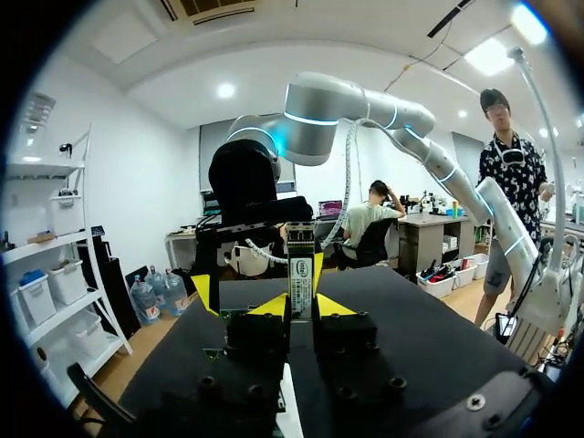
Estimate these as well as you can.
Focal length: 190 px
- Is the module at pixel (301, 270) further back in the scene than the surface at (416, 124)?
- No
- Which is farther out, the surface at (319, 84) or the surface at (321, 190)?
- The surface at (321, 190)
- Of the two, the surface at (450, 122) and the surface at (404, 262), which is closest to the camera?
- The surface at (404, 262)
